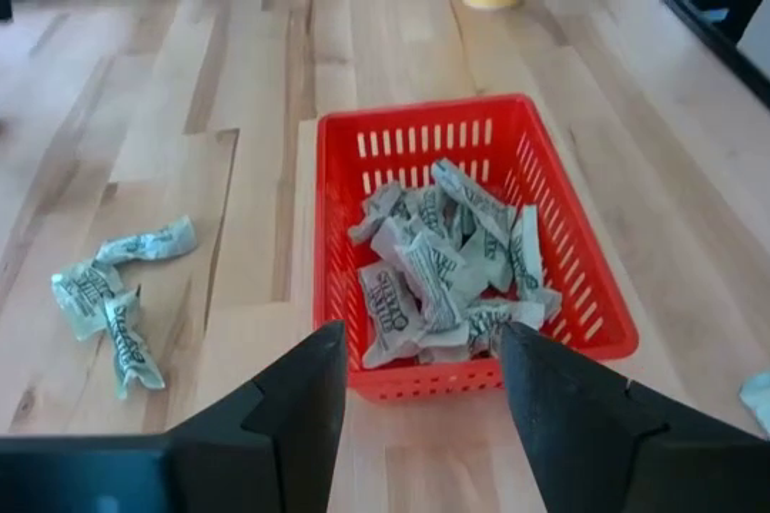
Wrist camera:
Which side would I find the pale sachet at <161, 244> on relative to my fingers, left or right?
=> Easy: left.
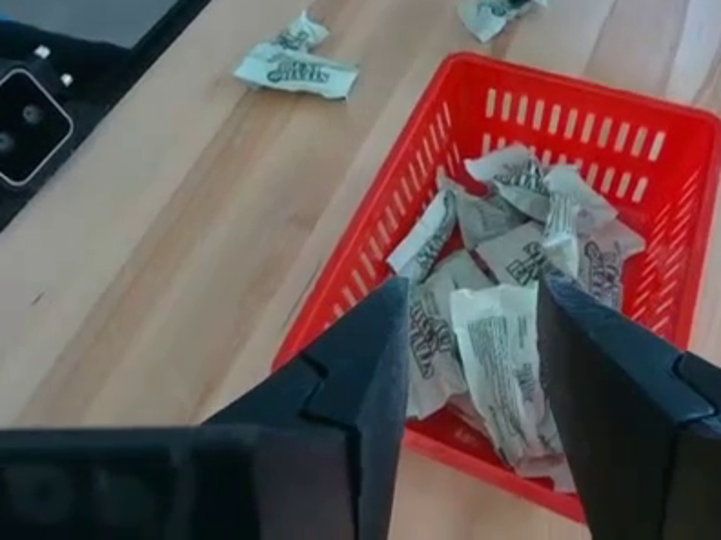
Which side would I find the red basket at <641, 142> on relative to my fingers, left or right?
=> Easy: right.
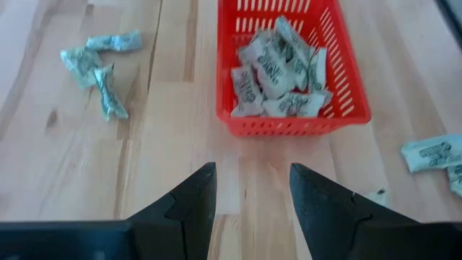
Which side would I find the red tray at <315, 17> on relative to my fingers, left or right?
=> Easy: right.
